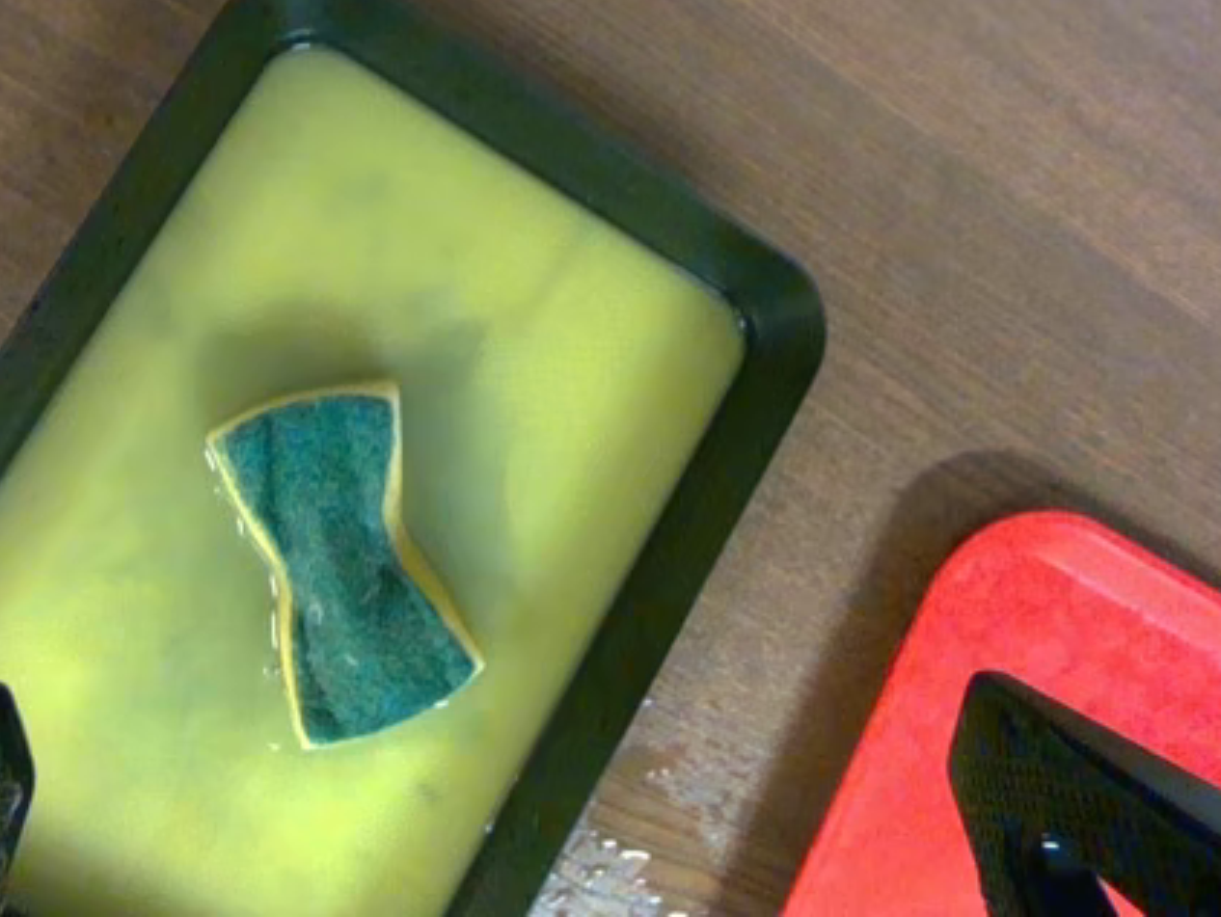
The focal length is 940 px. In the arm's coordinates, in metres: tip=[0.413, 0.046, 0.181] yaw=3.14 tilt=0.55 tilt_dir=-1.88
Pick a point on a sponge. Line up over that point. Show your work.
Sponge: pixel (374, 646)
Where the gripper would land: (386, 565)
Error right in the image ≈ -0.002 m
Error up in the image ≈ -0.021 m
Image right, in the arm's axes = (cos(yaw), sin(yaw)) = (cos(3.14), sin(3.14)) = (-1.000, 0.002)
Image up, in the arm's axes = (-sin(yaw), cos(yaw)) = (-0.002, -1.000)
Move = error right · image right + error up · image up = -0.002 · (-1.000, 0.002) + (-0.021) · (-0.002, -1.000) = (0.002, 0.021) m
New position = tip + move = (0.413, 0.046) + (0.002, 0.021) = (0.415, 0.067) m
Distance to move = √(0.002² + 0.021²) = 0.021 m
Already lined up (within 0.02 m)? 0.021 ≥ 0.02, so no
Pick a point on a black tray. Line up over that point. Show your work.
Black tray: pixel (305, 4)
Where the gripper would land: (386, 565)
Error right in the image ≈ -0.024 m
Error up in the image ≈ 0.156 m
Image right, in the arm's axes = (cos(yaw), sin(yaw)) = (cos(3.14), sin(3.14)) = (-1.000, 0.002)
Image up, in the arm's axes = (-sin(yaw), cos(yaw)) = (-0.002, -1.000)
Move = error right · image right + error up · image up = -0.024 · (-1.000, 0.002) + 0.156 · (-0.002, -1.000) = (0.024, -0.156) m
New position = tip + move = (0.413, 0.046) + (0.024, -0.156) = (0.437, -0.110) m
Distance to move = √(0.024² + (-0.156)²) = 0.158 m
Already lined up (within 0.02 m)? 0.158 ≥ 0.02, so no
